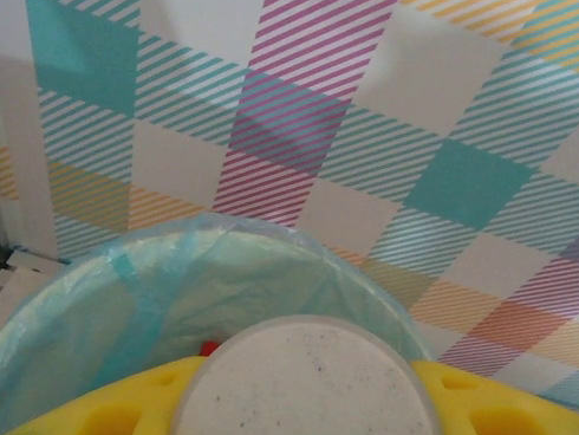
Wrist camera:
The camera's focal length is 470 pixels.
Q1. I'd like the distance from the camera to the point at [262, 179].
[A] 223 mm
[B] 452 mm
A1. [B]

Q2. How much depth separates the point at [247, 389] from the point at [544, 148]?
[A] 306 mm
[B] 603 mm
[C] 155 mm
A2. [A]

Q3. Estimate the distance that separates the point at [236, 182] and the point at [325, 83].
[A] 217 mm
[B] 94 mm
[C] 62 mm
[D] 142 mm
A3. [D]

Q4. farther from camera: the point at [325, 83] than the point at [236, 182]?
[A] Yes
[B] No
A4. [B]

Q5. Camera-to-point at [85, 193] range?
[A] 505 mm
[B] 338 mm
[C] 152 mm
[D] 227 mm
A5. [A]

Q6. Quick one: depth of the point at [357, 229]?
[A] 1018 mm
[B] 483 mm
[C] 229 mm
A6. [B]

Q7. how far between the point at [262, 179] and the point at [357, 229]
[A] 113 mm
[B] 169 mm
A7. [A]

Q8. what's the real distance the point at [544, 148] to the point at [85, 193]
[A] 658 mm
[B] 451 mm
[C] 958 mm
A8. [B]

